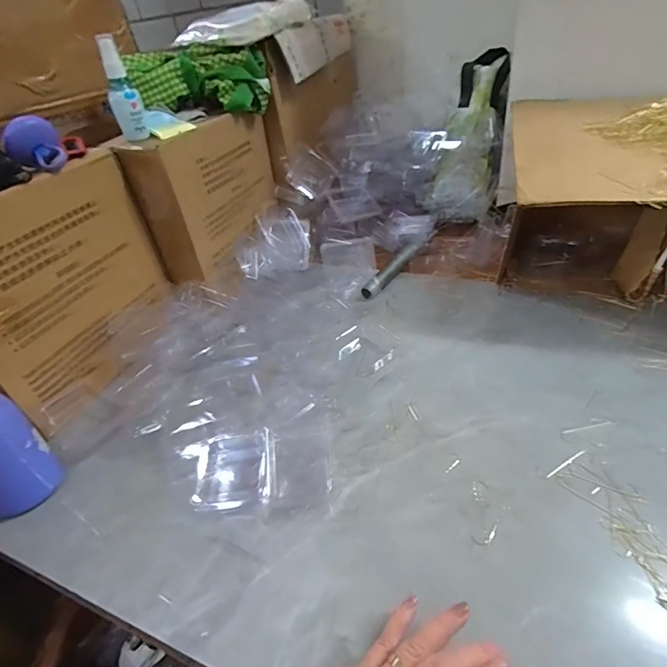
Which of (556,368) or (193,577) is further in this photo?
(556,368)

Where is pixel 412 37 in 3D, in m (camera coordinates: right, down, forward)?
(0.176, -0.659, 0.932)

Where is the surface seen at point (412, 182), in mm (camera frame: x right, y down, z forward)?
(165, -316, 877)

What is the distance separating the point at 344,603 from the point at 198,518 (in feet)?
0.55

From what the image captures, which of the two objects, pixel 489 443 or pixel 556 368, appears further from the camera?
pixel 556 368

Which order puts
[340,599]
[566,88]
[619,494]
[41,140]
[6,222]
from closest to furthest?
[340,599]
[619,494]
[6,222]
[41,140]
[566,88]

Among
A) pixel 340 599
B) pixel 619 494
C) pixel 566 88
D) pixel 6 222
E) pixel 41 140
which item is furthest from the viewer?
pixel 566 88

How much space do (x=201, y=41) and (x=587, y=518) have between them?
82.5cm

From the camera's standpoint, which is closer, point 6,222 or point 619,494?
point 619,494

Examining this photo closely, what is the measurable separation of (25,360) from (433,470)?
483mm

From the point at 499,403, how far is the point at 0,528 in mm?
556

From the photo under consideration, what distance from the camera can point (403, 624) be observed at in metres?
0.31

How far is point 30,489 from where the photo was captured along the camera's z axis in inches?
18.04

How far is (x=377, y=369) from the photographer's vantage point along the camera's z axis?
0.57 m

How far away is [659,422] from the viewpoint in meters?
0.45

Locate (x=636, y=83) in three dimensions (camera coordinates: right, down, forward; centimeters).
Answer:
(51.5, -42.4, 70.4)

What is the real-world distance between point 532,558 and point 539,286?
1.485 feet

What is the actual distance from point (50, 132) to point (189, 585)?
0.54 meters

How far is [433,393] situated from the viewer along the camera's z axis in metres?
0.52

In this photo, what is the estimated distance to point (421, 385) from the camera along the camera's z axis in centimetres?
53.6

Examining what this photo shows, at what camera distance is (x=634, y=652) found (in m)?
0.30

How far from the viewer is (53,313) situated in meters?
0.53

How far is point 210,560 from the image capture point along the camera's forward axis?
1.301 ft
